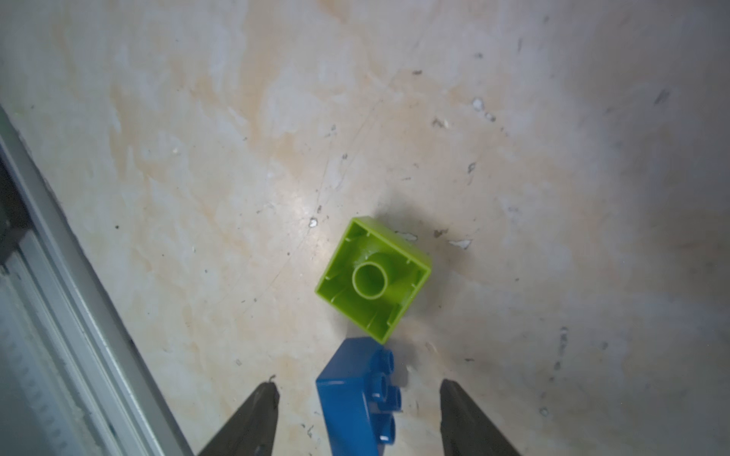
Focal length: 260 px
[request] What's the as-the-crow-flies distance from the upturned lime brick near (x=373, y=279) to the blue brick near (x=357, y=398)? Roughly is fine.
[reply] ~39 mm
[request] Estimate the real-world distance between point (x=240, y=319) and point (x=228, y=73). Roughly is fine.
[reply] approx 116 mm
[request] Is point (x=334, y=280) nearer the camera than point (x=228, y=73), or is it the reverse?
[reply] I'd say point (x=334, y=280).
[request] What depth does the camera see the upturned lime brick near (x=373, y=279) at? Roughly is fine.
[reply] I'd estimate 100 mm.
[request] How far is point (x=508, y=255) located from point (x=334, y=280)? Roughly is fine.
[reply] 67 mm
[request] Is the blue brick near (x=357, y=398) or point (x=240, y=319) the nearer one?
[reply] The blue brick near (x=357, y=398), I think.
